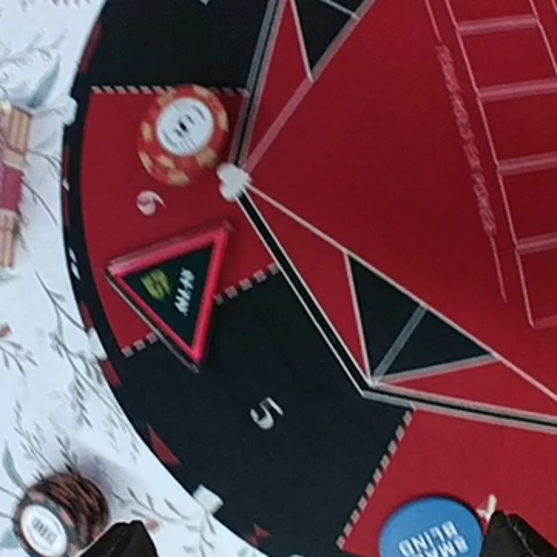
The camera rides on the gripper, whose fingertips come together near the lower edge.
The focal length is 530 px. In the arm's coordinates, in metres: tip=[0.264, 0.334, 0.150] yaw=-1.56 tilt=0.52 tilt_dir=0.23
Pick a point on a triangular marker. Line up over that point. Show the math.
Triangular marker: at (167, 280)
Where the gripper would land: (350, 415)
Offset right in the image: about -0.084 m
Offset up in the image: about 0.063 m
Image right, in the arm's axes = (cos(yaw), sin(yaw)) = (cos(-1.56), sin(-1.56)) = (0.011, -1.000)
Image up, in the arm's axes = (-sin(yaw), cos(yaw)) = (1.000, 0.011)
Move = offset right * image right + offset up * image up = -0.084 * (0.011, -1.000) + 0.063 * (1.000, 0.011) = (0.062, 0.085) m
Target = tip + move = (0.264, 0.334) + (0.062, 0.085) = (0.326, 0.419) m
Length of the move = sqrt(0.062^2 + 0.085^2) = 0.105 m
Lined up before the move (within 0.02 m)? 0.105 >= 0.02, so no
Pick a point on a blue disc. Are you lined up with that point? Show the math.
Blue disc: at (431, 542)
Where the gripper would land: (350, 415)
Offset right in the image: about 0.037 m
Offset up in the image: about -0.062 m
Image right, in the arm's axes = (cos(yaw), sin(yaw)) = (cos(-1.56), sin(-1.56)) = (0.011, -1.000)
Image up, in the arm's axes = (-sin(yaw), cos(yaw)) = (1.000, 0.011)
Move = offset right * image right + offset up * image up = 0.037 * (0.011, -1.000) + (-0.062) * (1.000, 0.011) = (-0.062, -0.038) m
Target = tip + move = (0.264, 0.334) + (-0.062, -0.038) = (0.202, 0.296) m
Length of the move = sqrt((-0.062)^2 + (-0.038)^2) = 0.073 m
Lined up (within 0.02 m)? 0.073 >= 0.02, so no
